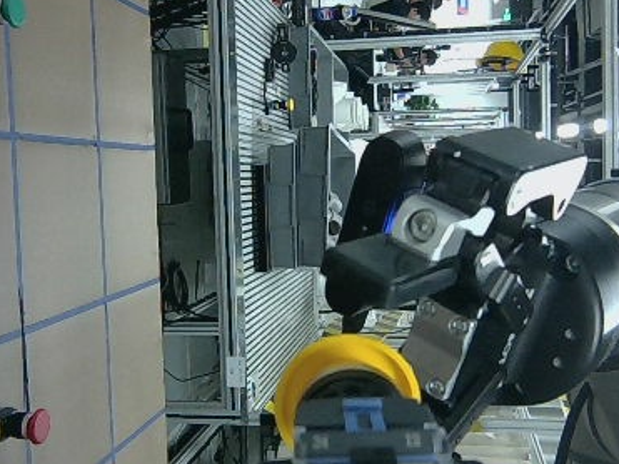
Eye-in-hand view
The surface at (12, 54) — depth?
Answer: 934 millimetres
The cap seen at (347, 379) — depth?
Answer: 193 millimetres
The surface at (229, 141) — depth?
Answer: 1975 millimetres
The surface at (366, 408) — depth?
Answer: 163 millimetres
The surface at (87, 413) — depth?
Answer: 1122 millimetres
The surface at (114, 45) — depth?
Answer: 1227 millimetres
